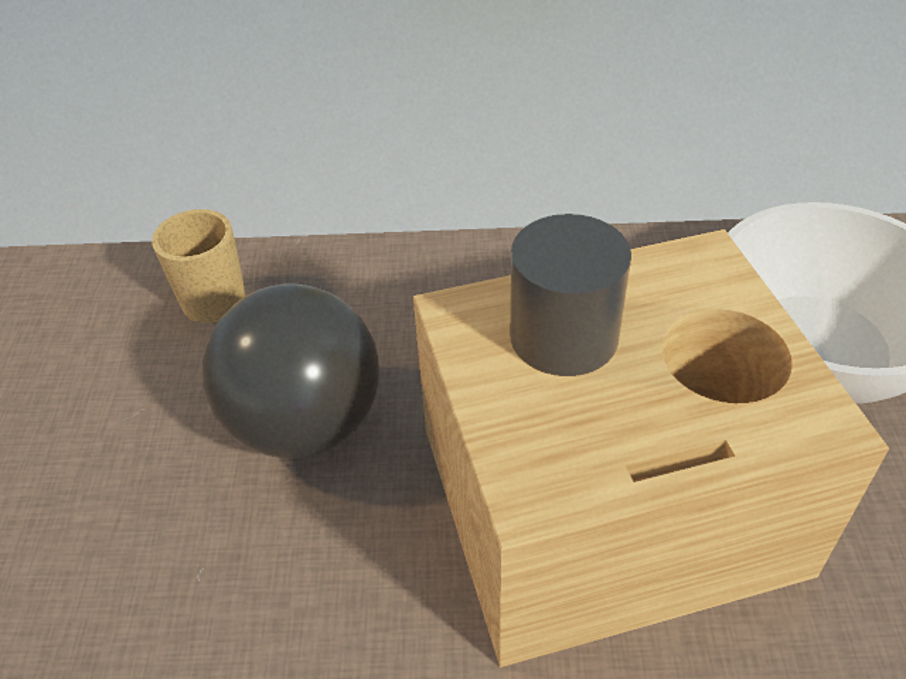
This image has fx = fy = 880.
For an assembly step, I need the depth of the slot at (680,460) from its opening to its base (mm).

9 mm

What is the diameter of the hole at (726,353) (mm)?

40 mm

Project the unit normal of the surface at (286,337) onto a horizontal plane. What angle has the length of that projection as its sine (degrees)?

23°

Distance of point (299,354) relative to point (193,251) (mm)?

129 mm

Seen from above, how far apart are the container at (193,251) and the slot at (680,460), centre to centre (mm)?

234 mm

